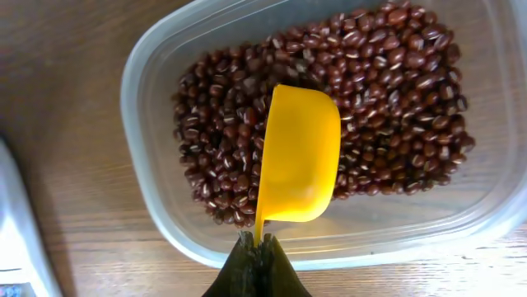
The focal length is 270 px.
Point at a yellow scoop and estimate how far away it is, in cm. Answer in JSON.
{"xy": [302, 133], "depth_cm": 10.2}
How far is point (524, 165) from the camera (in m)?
0.146
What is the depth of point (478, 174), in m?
0.152
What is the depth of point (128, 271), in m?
0.239
